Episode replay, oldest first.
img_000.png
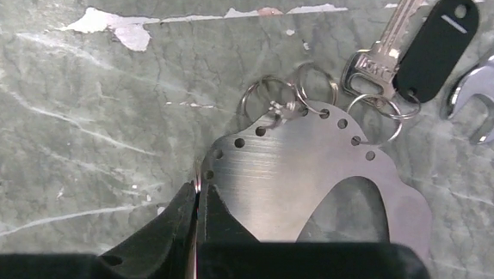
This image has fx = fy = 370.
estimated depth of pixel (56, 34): 14.7 centimetres.
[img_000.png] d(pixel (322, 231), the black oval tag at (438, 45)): 9.5 centimetres.
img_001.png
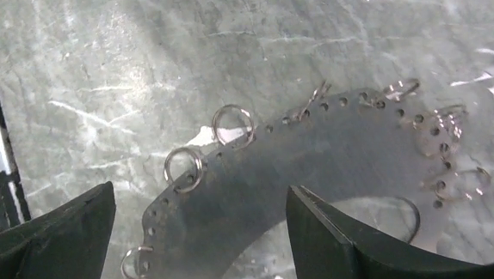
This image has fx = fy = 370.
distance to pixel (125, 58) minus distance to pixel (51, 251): 10.9 centimetres.
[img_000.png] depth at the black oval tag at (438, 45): 16.4 centimetres.
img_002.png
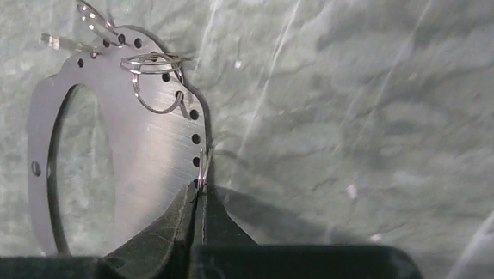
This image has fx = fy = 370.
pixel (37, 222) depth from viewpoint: 21.8 centimetres.
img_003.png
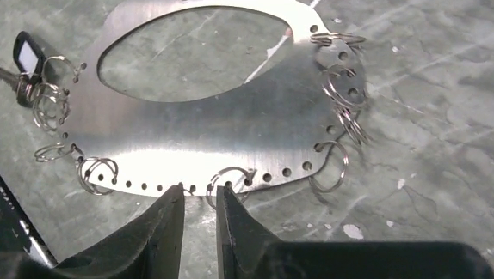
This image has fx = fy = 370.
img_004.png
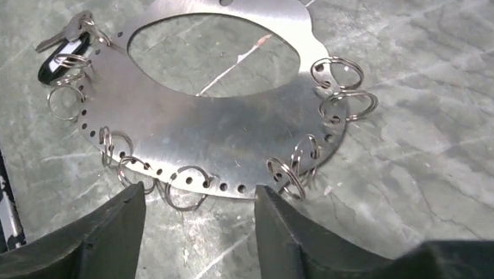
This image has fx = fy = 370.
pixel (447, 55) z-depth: 16.7 centimetres.
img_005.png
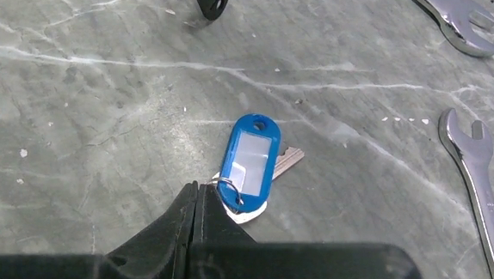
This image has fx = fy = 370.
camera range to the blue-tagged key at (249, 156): 16.6 centimetres.
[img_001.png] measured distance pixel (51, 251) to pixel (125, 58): 13.1 centimetres.
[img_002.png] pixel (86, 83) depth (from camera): 17.0 centimetres.
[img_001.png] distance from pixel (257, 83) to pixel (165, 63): 4.9 centimetres.
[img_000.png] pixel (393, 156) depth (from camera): 17.4 centimetres.
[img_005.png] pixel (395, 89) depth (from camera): 22.7 centimetres.
